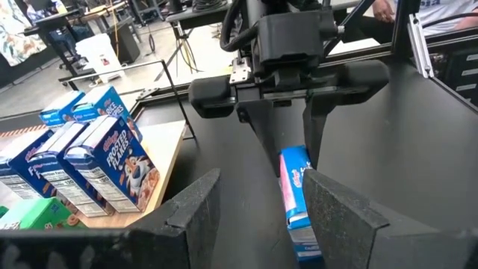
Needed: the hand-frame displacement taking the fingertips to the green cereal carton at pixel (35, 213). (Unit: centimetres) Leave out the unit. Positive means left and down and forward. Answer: (+18.6, +7.6, +7.3)
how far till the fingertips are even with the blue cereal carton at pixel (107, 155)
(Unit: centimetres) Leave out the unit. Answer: 16.1
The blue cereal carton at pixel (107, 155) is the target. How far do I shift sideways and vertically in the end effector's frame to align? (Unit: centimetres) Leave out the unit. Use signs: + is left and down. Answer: (+16.8, +6.2)
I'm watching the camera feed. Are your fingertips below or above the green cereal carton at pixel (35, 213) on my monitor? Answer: above
